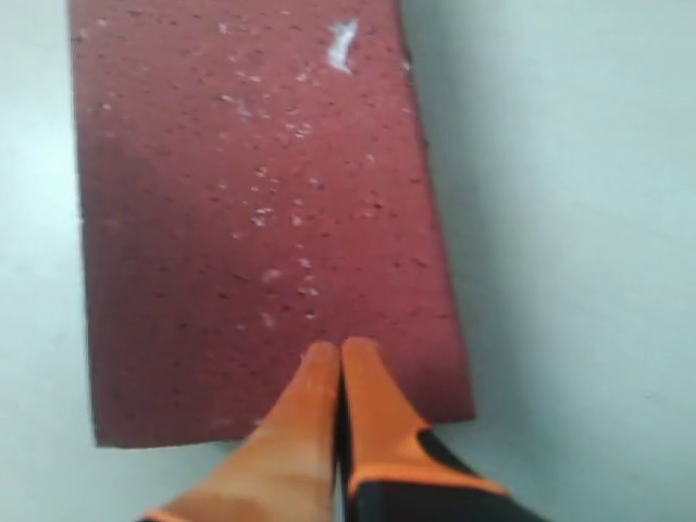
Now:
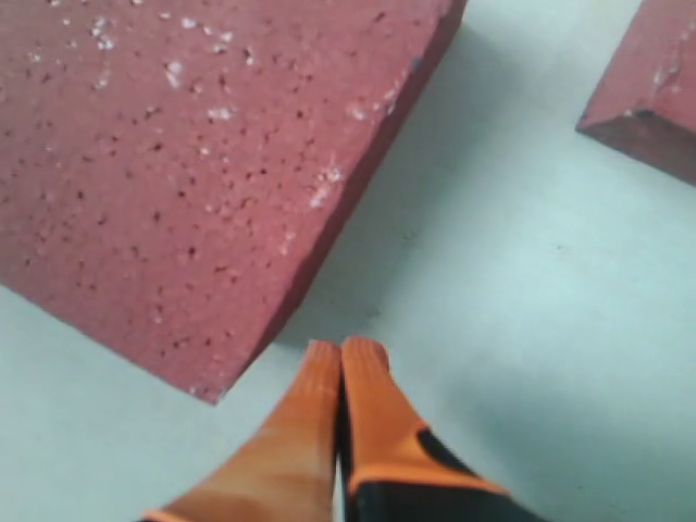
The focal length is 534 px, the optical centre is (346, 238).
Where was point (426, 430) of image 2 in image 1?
on the gripper
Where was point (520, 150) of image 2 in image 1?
out of view
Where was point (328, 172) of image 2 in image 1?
moved
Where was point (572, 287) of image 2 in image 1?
out of view
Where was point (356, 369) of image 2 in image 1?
on the gripper
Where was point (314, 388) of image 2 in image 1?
on the gripper
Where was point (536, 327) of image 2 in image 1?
out of view
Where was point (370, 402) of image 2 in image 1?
on the gripper
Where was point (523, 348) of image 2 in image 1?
out of view
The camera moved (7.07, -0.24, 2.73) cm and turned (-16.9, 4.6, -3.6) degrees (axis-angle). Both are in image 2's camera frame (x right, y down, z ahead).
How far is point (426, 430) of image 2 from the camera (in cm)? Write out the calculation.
Same point in image 1: it moves with the camera, so can't triangulate
Depth ≈ 8.2 cm
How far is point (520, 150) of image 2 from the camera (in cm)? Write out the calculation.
Same point in image 1: out of view, so can't triangulate
Depth ≈ 16.0 cm
